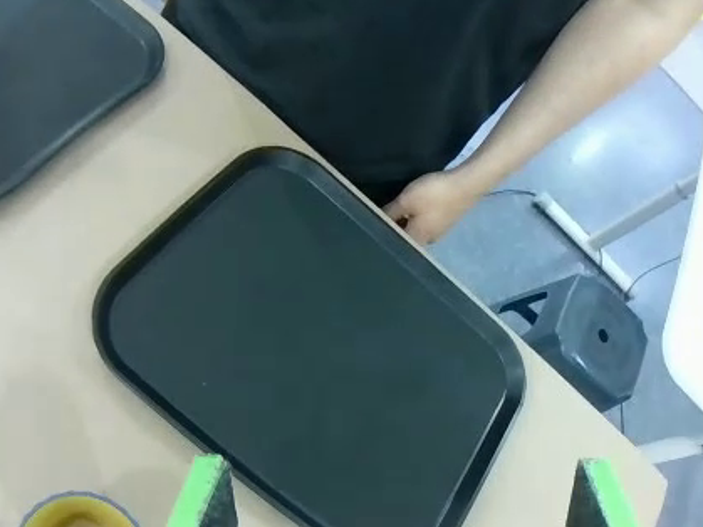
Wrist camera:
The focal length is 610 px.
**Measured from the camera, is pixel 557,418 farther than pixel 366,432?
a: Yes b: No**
a: Yes

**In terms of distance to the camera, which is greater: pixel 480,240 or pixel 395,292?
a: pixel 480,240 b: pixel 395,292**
a: pixel 480,240

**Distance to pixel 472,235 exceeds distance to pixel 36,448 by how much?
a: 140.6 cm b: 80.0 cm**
a: 140.6 cm

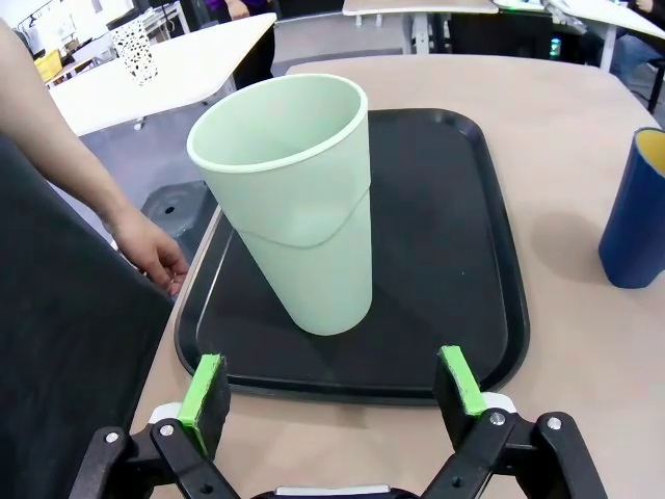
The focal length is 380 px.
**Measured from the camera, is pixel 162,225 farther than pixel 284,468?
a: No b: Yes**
b: Yes

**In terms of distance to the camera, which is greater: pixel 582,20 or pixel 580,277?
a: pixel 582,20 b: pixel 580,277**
a: pixel 582,20

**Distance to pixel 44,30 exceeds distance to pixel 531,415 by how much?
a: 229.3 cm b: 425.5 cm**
a: 229.3 cm

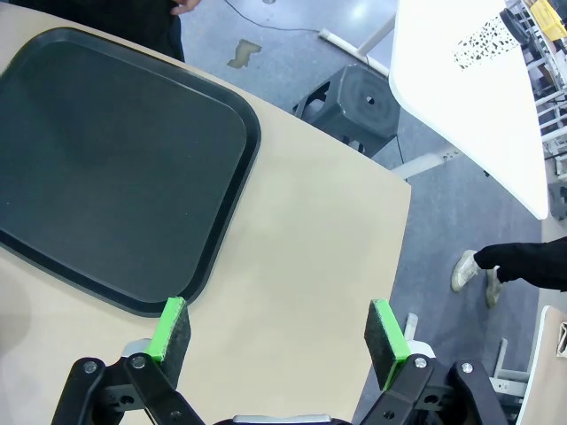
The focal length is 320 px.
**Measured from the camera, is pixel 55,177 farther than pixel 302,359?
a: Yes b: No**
b: No

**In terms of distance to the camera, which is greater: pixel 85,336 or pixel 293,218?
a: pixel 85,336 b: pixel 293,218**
b: pixel 293,218

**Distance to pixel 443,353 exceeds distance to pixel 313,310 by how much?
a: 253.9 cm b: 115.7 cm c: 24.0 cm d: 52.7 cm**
b: 115.7 cm

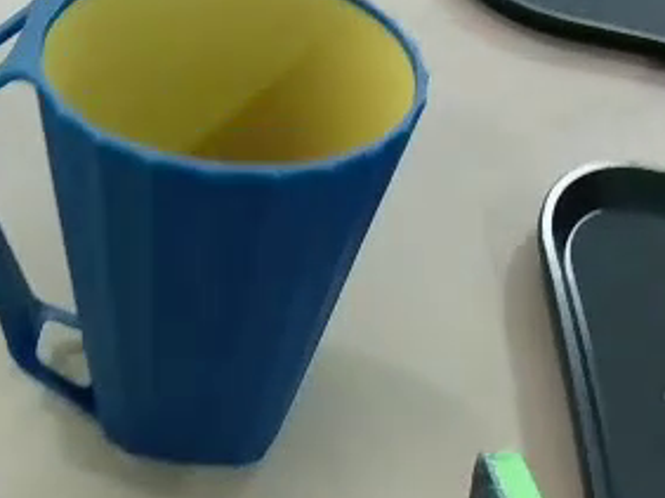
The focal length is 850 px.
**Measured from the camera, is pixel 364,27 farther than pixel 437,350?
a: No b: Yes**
a: No

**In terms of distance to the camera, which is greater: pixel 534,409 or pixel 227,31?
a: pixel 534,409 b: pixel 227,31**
a: pixel 534,409

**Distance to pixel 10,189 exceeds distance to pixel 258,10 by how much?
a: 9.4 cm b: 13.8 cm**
a: 9.4 cm

